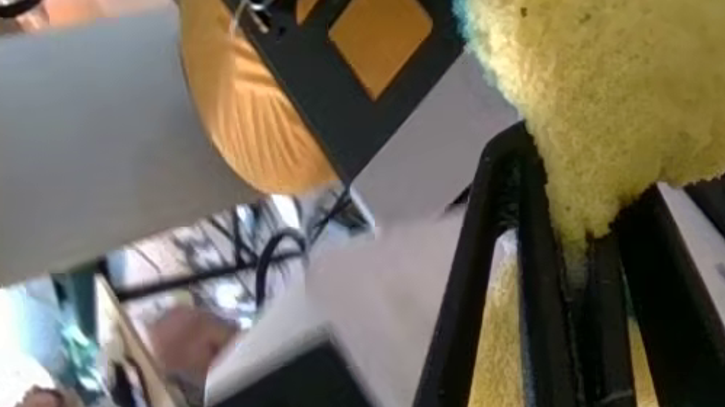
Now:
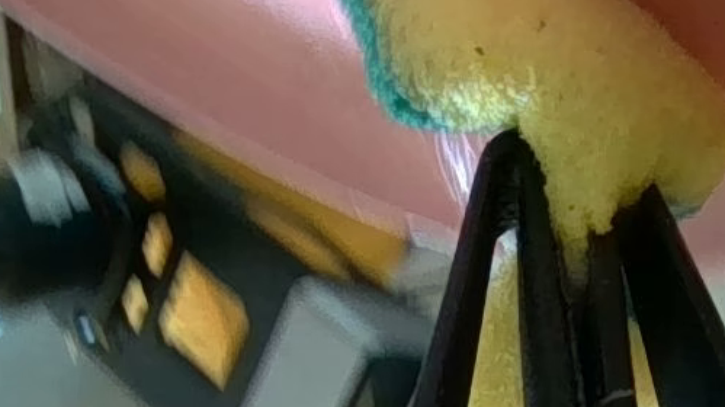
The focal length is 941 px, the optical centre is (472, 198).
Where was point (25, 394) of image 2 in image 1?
[112, 136]
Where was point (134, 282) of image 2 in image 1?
out of view
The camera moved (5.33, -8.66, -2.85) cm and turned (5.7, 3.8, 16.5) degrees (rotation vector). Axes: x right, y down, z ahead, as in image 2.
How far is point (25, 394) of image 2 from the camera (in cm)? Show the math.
In image 1: (112, 136)
Lens distortion: small
Corrected for the turn = (112, 136) rotated by (-5.7, -3.8, -16.5) degrees = (48, 345)
Parallax in y = 345 − 394 = -49 px
Pixels from centre = 345 − 198 = 147 px
Depth = (focal length × move down − pixels from centre × move ahead) ÷ parallax = (941 × (-8.66) − 147 × (-2.85)) ÷ (-49) = (-8149.06 − (-418.95)) ÷ (-49) = -7730.11 ÷ (-49) = 157.8 cm
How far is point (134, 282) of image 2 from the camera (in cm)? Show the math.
In image 1: out of view, so can't triangulate
Estimated depth ≈ 55.0 cm
